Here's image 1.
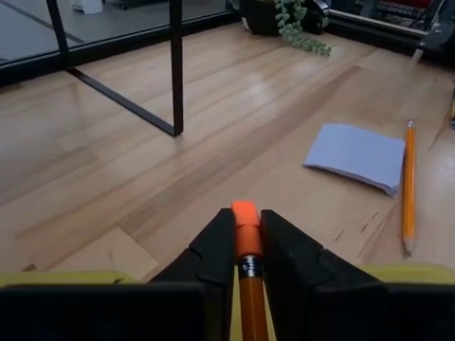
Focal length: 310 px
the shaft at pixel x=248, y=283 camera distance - 0.091 m
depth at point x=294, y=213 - 0.229 m
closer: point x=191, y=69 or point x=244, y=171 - point x=244, y=171
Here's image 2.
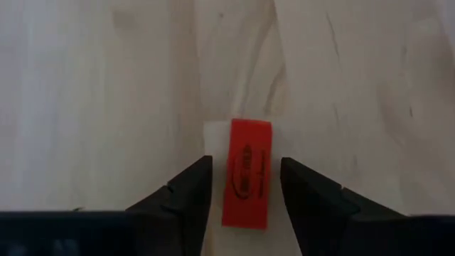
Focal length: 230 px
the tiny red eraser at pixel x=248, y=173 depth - 0.108 m
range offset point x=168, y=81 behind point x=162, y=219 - 0.082 m
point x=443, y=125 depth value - 0.128 m
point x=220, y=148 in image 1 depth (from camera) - 0.279 m
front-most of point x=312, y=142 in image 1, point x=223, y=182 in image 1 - point x=223, y=182 in image 1
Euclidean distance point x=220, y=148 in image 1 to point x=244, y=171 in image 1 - 0.037 m
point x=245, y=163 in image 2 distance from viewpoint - 0.109 m
